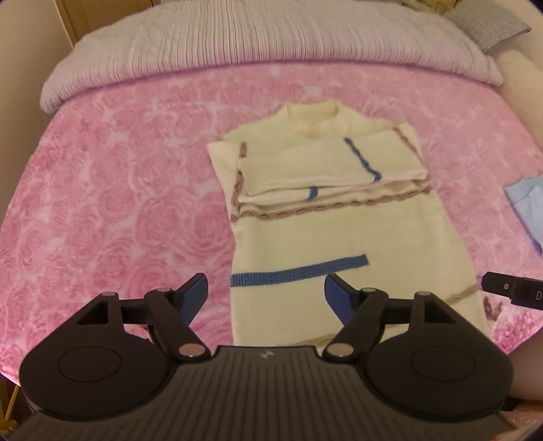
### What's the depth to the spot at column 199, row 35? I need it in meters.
0.64 m

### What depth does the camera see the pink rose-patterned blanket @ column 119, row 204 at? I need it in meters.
0.46 m

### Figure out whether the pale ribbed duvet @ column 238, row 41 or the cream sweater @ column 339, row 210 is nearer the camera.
The cream sweater

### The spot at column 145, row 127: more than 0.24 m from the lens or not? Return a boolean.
True

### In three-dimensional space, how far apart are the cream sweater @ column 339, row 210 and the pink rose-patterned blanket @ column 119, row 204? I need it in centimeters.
44 cm

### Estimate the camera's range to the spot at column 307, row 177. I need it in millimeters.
444 mm

